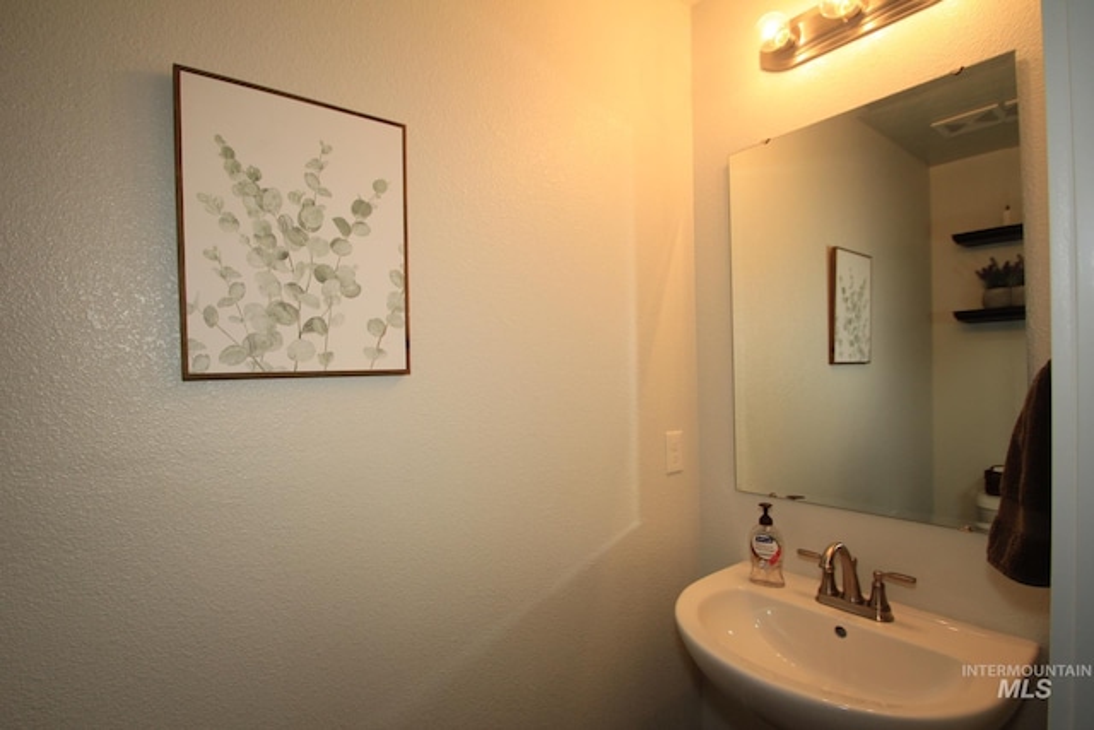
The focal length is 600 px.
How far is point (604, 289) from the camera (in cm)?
125.0
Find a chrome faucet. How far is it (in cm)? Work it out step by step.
Position in the image: (850, 583)
Opposite edges: (799, 549), (891, 609)
Size in the image = sqrt((891 - 799)^2 + (609 - 549)^2) = 110 px
Actual size: about 20.4 cm
Depth = focal length * actual size / size in the image = 600 * 20.4 / 110 = 111.3 cm
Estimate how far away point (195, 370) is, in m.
0.82
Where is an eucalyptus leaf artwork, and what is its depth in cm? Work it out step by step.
Position in the image: (288, 233)
Opposite edges: (243, 82), (325, 373)
Size in the image = sqrt((325 - 243)^2 + (373 - 82)^2) = 302 px
Actual size: about 44.6 cm
Depth = focal length * actual size / size in the image = 600 * 44.6 / 302 = 88.6 cm
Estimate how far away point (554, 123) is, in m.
1.18
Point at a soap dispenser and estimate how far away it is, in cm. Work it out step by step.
Position in the image: (766, 551)
Opposite edges: (763, 503), (770, 585)
Size in the image = sqrt((770 - 763)^2 + (585 - 503)^2) = 82 px
Actual size: about 16.7 cm
Depth = focal length * actual size / size in the image = 600 * 16.7 / 82 = 122.2 cm
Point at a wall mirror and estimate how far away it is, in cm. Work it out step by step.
Position in the image: (884, 300)
Opposite edges: (853, 508), (915, 88)
Size in the image = sqrt((915 - 853)^2 + (508 - 88)^2) = 425 px
Actual size: about 82.1 cm
Depth = focal length * actual size / size in the image = 600 * 82.1 / 425 = 115.9 cm
